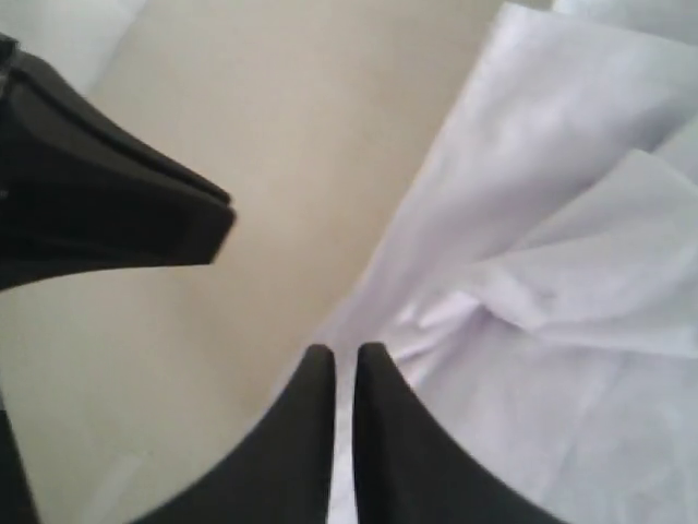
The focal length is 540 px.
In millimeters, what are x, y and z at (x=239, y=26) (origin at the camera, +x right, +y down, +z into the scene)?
(-96, -190, 482)

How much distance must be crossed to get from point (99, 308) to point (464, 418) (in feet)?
1.124

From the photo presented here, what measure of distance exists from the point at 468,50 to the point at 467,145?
10.2 centimetres

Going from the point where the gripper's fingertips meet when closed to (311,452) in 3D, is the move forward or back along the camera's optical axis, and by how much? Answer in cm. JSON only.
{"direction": "back", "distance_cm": 4.5}

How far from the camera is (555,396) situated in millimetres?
215

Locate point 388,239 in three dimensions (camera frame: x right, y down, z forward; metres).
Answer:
(0.023, 0.000, 0.291)

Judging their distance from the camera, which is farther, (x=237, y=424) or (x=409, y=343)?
(x=237, y=424)

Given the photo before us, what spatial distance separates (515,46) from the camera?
10.42 inches

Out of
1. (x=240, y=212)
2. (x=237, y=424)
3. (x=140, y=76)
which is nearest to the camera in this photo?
(x=237, y=424)

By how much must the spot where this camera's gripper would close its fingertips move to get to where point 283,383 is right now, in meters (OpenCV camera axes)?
(-0.037, 0.053, 0.199)

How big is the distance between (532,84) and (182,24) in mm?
417

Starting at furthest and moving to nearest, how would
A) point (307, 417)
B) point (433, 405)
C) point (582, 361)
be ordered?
1. point (433, 405)
2. point (582, 361)
3. point (307, 417)

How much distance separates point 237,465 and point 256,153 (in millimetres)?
354

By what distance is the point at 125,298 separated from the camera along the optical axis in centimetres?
44.8

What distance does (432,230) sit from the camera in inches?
10.61

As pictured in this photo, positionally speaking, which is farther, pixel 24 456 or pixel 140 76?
pixel 140 76

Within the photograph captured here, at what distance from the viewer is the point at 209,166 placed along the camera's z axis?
438mm

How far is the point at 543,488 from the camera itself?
22.8cm

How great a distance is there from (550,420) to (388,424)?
16.6 centimetres

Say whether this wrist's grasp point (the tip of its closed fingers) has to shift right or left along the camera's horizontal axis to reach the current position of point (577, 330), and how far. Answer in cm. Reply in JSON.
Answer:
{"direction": "right", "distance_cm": 8.8}

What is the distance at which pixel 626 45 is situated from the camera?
22.9cm

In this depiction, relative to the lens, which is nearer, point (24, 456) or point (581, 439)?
point (581, 439)

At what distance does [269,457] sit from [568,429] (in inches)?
7.33

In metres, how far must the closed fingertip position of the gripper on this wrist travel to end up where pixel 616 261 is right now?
0.126

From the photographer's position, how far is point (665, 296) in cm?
19.0

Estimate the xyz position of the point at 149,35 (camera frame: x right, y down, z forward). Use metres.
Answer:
(-0.210, -0.218, 0.579)

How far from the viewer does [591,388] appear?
20.3 cm
